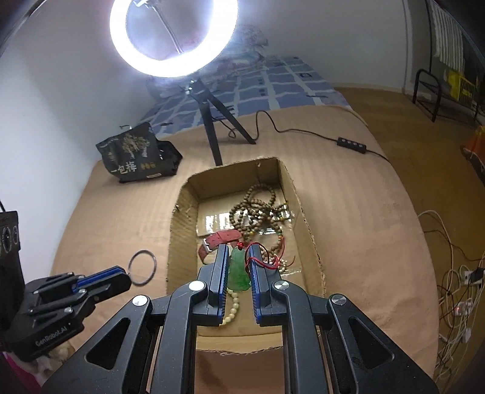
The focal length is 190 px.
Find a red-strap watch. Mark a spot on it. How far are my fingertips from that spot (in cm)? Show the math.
Where the fingertips would meet: at (240, 252), depth ≈ 12.9 cm
Red-strap watch: at (228, 237), depth ≈ 23.2 cm
Forward = object depth - fingertip depth = 23.2 - 12.9 = 10.3 cm
Right of the fingertips ≈ -1.5 cm
Down from the fingertips ≈ 0.9 cm
Straight-line distance = √(forward² + right² + down²) = √(10.3² + (-1.5)² + 0.9²) = 10.4 cm
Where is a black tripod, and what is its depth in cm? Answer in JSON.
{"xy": [197, 89], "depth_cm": 30.8}
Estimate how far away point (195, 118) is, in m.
0.64
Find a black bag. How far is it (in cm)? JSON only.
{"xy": [133, 155], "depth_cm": 40.9}
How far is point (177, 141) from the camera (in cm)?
53.3
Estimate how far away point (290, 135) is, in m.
0.41
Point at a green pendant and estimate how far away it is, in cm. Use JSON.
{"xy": [238, 279], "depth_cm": 11.2}
